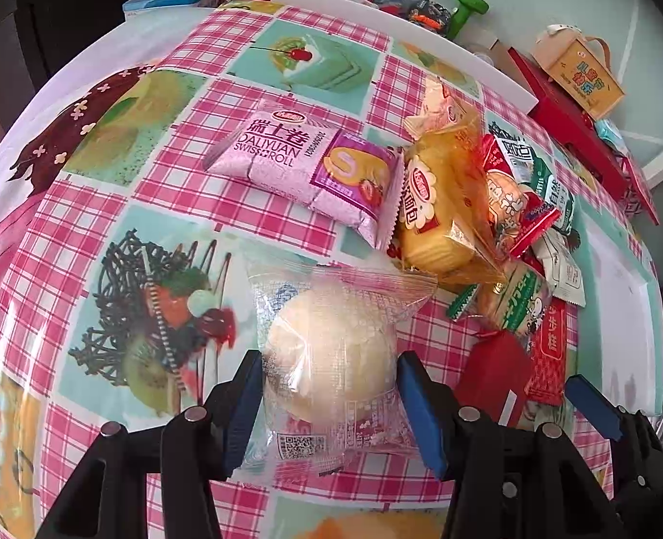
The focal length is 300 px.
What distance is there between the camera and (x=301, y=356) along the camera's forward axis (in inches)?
4.09

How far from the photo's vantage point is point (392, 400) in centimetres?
10.6

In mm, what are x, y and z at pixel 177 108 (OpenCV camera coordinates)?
(-112, -120, 173)

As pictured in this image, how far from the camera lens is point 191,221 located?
150 millimetres

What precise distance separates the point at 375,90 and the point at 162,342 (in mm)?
257

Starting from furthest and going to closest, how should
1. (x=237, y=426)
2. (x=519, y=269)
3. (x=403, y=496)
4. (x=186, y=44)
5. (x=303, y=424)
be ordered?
(x=186, y=44) → (x=519, y=269) → (x=403, y=496) → (x=303, y=424) → (x=237, y=426)

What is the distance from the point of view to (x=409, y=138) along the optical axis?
223 millimetres

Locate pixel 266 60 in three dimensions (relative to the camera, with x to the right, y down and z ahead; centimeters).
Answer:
(-5.6, -18.3, 20.8)

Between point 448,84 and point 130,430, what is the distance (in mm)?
400

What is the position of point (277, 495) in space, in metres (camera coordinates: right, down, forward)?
(-0.026, 0.109, 0.112)

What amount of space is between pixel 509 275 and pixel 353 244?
0.324ft

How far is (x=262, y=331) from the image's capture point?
115 mm

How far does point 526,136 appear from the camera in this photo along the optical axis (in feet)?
0.938

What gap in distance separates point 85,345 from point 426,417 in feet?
0.519

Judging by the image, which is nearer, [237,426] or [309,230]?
[237,426]

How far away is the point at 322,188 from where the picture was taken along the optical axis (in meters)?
0.145

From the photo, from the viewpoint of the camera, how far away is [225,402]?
80 millimetres

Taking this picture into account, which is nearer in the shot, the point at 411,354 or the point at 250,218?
the point at 411,354

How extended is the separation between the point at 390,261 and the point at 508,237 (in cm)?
8.7

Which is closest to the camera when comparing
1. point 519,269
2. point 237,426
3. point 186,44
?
point 237,426

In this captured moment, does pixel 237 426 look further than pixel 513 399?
No

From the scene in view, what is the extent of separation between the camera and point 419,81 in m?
0.253

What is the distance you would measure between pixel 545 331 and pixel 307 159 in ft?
0.675
